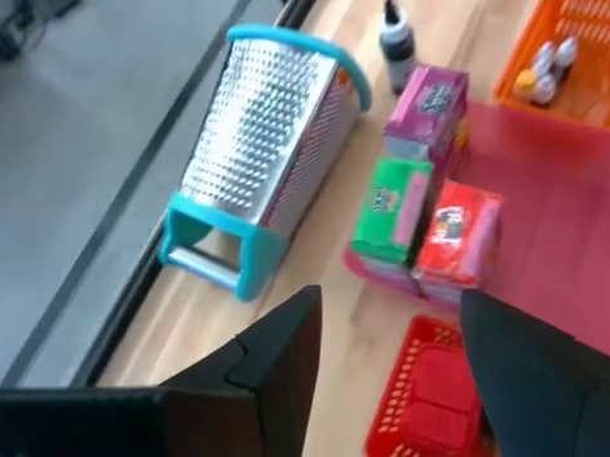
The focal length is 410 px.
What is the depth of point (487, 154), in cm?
41.4
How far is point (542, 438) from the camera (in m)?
0.07
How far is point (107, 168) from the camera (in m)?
1.79
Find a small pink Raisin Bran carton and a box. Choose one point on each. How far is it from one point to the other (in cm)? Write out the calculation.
Small pink Raisin Bran carton: pixel (425, 126), depth ≈ 30.0 cm
Box: pixel (394, 216), depth ≈ 28.0 cm
Offset in the image plane ≈ 7.1 cm
Depth offset = 30.0 - 28.0 = 2.0 cm
Distance = √(offset in the image plane² + depth offset²) = √(7.1² + 2.0²) = 7.4 cm
